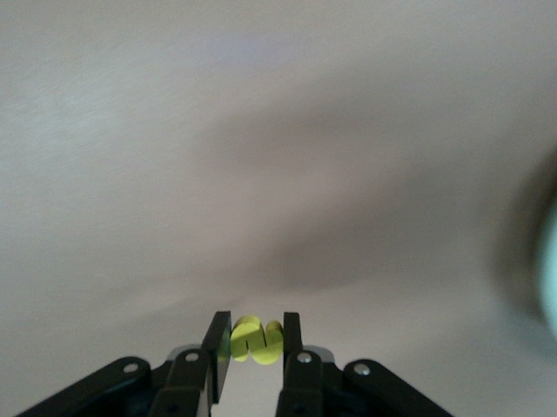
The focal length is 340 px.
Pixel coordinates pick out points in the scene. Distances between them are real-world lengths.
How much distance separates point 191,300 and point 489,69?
0.722 feet

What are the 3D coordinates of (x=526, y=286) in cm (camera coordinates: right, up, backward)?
(16.7, -5.2, -22.7)

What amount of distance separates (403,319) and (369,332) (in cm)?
2.4

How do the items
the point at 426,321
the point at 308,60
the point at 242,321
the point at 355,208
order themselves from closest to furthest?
1. the point at 242,321
2. the point at 308,60
3. the point at 355,208
4. the point at 426,321

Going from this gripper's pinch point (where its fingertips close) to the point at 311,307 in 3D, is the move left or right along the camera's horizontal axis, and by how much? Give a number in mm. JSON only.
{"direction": "right", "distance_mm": 31}

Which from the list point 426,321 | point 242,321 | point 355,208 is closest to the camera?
point 242,321

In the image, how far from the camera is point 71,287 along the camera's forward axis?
0.200 meters

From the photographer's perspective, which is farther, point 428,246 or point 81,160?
point 428,246

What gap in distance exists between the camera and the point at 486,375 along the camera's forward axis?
24.6 centimetres

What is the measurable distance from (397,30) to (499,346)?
22.4 centimetres

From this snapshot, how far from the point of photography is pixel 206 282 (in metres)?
0.207

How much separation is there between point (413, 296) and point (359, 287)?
0.128 feet

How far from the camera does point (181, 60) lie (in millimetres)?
172

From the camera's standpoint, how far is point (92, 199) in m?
0.187

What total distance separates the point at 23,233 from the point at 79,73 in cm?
9.6

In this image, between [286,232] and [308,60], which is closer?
[308,60]

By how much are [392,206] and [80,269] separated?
0.190 m

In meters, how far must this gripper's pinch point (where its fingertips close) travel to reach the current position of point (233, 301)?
0.051

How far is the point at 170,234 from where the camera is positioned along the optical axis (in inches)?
7.74

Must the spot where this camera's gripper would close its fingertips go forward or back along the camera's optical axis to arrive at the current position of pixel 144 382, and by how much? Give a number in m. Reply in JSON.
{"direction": "back", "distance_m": 0.057}

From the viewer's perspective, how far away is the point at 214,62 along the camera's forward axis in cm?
17.4

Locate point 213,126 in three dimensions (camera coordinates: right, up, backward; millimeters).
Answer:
(-36, 45, -182)

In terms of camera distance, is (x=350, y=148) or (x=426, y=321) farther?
(x=426, y=321)

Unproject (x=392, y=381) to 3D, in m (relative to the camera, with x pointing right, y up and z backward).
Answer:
(0.035, -0.053, -0.103)

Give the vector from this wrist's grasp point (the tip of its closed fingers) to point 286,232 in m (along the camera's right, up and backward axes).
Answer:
(0.014, 0.046, -0.039)

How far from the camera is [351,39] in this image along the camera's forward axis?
176 mm

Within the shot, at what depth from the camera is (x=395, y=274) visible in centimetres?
21.6
